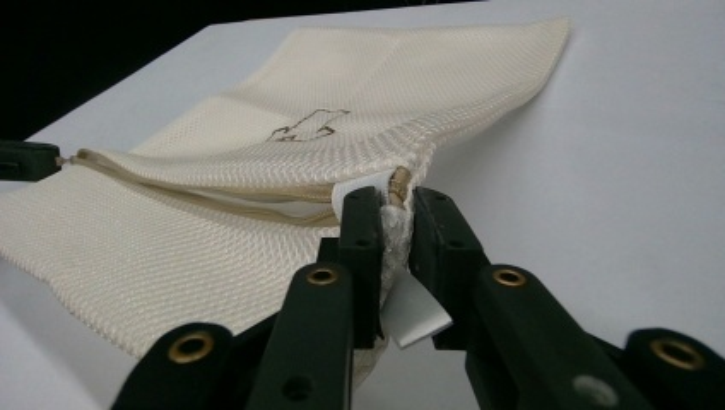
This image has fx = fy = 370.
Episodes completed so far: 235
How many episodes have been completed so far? A total of 235 episodes have been completed so far.
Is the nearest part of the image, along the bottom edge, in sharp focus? No, the parts nearest the camera along the bottom edge appear somewhat blurred.
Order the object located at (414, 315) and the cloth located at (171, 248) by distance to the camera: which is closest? the object located at (414, 315)
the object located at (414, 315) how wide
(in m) 0.013 metres
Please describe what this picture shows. Dark gripper jaws hold the edge of a cream-coloured woven fabric item with a partly open zipper, which rests on a white surface, while another dark device is visible at the left.
